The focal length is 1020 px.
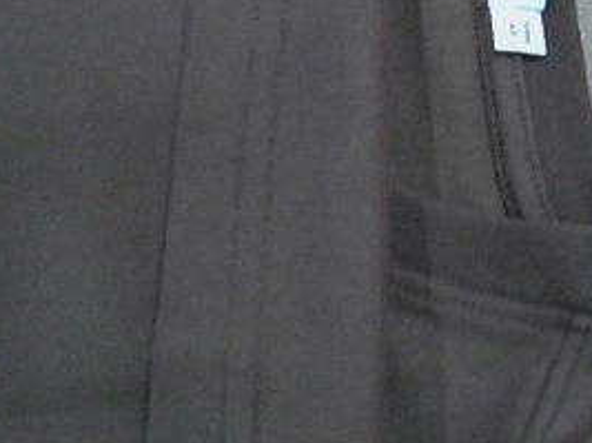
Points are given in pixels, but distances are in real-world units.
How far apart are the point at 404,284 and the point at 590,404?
0.04 meters

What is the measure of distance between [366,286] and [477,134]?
0.04 meters

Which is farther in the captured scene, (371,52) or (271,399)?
(371,52)

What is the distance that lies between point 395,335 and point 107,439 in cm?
5.9

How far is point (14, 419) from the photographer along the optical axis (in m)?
0.20

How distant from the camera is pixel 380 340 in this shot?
0.21 metres

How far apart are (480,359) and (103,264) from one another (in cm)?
7.9

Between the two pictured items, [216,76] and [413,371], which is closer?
[413,371]

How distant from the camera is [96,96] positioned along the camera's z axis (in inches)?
8.83

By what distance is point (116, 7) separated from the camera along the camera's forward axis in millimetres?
231

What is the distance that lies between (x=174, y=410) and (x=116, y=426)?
12mm

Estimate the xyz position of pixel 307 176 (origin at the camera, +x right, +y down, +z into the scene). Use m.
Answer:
(0.002, -0.010, 0.217)

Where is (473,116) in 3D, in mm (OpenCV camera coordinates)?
(39, -23, 220)

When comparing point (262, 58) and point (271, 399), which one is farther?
point (262, 58)

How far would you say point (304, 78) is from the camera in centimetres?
22.4

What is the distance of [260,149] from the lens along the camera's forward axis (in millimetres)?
218

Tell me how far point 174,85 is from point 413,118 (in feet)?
0.17

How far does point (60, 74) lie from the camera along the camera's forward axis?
0.23 metres

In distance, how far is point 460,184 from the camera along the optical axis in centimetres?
21.6

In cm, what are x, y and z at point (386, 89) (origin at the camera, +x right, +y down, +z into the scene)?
(2.0, -2.9, 22.3)

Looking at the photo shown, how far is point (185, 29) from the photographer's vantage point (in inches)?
9.03
